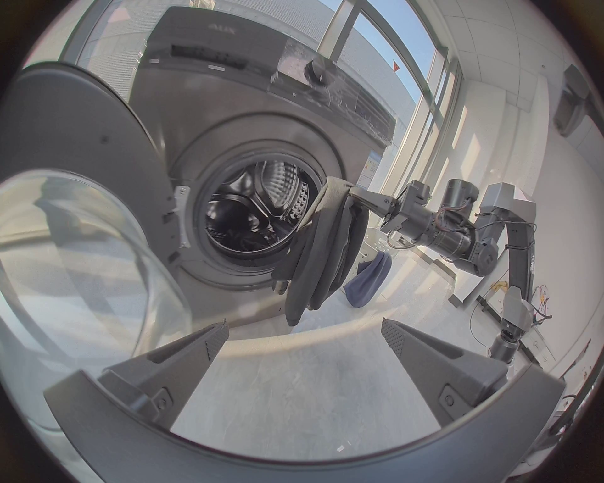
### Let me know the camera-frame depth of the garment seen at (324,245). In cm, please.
26

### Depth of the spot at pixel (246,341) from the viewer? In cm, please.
54

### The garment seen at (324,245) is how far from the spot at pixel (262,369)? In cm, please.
52

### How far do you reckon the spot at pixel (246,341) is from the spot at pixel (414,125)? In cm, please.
259

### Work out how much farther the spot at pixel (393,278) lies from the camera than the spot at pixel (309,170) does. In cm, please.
98

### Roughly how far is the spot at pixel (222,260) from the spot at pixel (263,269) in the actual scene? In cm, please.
12

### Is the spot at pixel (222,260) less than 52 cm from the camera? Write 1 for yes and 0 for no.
1

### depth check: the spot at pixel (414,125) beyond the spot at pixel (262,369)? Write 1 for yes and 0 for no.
1

